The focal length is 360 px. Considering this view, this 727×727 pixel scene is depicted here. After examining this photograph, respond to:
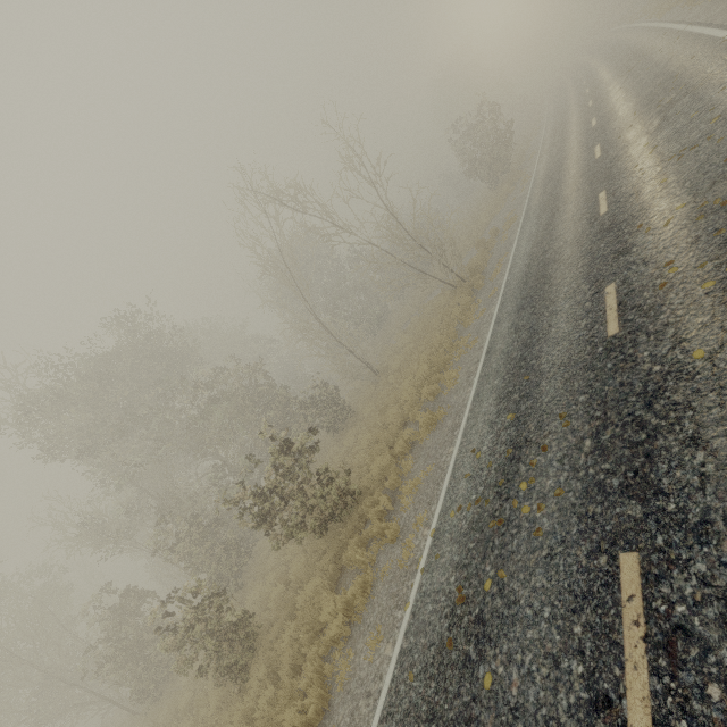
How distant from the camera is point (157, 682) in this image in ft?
52.7

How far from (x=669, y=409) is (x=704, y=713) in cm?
273

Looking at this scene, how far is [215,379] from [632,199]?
1744 centimetres

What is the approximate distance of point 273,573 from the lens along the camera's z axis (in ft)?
44.3

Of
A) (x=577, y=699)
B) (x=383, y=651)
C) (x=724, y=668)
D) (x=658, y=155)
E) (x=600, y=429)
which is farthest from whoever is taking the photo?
(x=658, y=155)

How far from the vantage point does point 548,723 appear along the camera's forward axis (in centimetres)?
317

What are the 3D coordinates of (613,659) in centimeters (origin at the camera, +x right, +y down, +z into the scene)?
(211, 249, 306)

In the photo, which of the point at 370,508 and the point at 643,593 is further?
the point at 370,508

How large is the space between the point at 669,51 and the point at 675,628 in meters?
19.3

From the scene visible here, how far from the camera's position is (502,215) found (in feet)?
70.9

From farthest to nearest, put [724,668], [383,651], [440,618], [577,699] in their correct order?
[383,651] > [440,618] > [577,699] > [724,668]

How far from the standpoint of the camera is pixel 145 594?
660 inches

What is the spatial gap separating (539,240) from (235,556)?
16.8m

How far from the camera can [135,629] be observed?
54.2 ft

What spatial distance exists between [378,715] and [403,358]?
13335 millimetres

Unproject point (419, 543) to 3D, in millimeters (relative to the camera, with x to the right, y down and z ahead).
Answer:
(1088, 3483, 7031)

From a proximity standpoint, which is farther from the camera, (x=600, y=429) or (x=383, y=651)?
(x=383, y=651)

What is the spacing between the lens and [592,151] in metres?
13.2

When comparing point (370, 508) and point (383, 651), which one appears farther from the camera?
point (370, 508)

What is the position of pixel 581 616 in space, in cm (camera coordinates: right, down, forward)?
(209, 243, 349)
